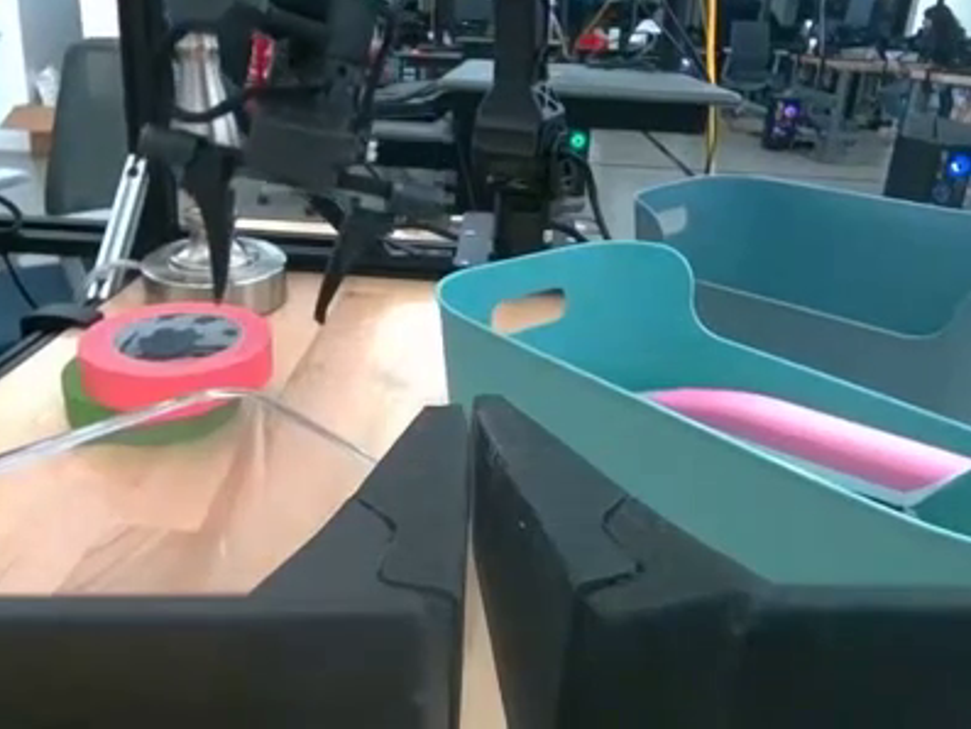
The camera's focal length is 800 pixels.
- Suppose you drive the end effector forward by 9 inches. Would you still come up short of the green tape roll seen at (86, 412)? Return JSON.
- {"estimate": true}
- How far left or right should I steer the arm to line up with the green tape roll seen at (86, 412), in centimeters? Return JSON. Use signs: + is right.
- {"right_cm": -19.5}
